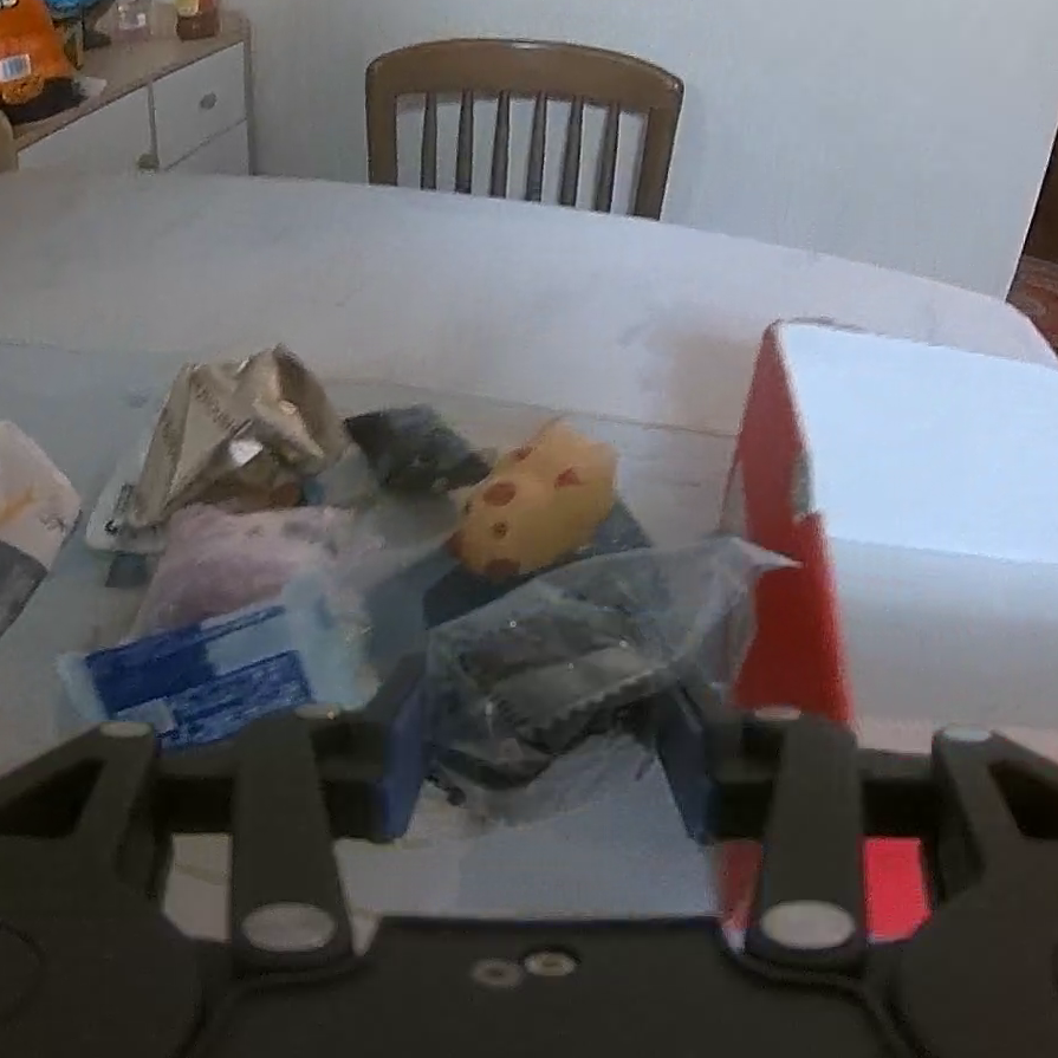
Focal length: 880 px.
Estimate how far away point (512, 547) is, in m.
0.356
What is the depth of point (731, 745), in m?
0.101
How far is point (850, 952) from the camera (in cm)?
5.5
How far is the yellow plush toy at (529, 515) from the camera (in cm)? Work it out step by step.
Actual span ≈ 7.6 cm
Endpoints: (477, 573), (597, 442)
Apparent span = √((597 − 477)² + (573 − 442)²) = 178 px
Depth = focal length × actual span / apparent span = 880 × 7.6 / 178 = 37.6 cm
